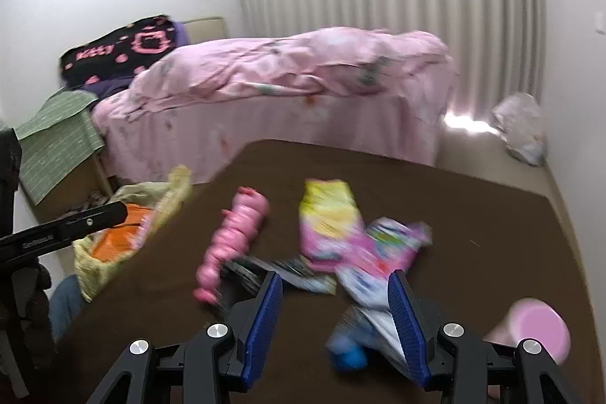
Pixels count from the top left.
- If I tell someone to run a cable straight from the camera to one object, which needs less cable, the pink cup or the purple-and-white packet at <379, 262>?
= the pink cup
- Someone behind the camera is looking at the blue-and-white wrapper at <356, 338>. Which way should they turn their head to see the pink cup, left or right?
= right
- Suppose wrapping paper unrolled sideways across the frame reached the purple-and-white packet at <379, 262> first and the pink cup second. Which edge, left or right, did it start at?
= left
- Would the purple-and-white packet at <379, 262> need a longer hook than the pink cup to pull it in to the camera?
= yes
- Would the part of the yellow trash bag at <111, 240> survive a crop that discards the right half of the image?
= yes
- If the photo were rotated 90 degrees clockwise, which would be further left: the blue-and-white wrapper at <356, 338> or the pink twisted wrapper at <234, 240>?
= the blue-and-white wrapper
